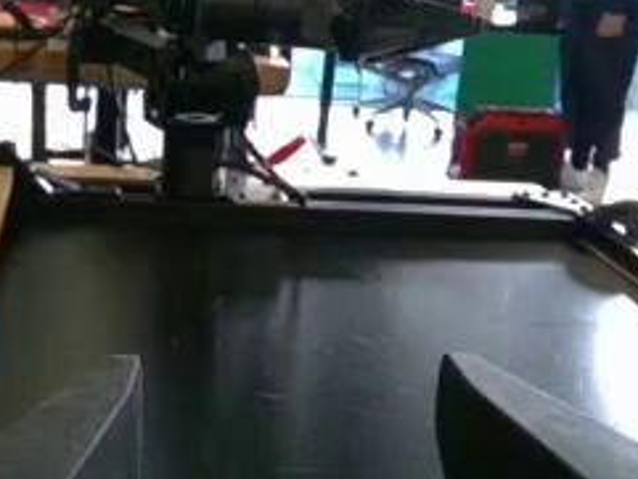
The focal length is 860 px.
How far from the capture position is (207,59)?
2.356 ft

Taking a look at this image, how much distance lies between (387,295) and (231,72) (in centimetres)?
22.7

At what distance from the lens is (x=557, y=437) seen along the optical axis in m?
0.082

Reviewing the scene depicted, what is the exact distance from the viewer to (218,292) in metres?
0.663

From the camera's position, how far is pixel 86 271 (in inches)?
26.38

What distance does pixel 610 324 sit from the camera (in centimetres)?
69.0

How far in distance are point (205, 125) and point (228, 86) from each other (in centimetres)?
5.5

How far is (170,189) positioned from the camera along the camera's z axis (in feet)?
2.666

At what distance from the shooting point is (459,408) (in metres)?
0.100

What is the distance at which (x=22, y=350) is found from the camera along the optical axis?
536 mm

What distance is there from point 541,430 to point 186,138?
72.7cm

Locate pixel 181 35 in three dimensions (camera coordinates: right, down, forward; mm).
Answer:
(-115, -168, 703)

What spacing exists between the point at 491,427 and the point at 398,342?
53.2 cm

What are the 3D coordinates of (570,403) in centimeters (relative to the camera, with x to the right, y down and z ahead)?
(15.7, 10.4, 55.8)

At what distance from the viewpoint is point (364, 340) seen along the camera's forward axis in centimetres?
61.7

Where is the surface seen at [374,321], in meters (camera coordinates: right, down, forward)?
(0.039, 0.061, 0.649)

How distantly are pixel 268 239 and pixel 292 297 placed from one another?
130 mm

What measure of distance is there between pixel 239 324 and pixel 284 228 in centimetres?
21.8
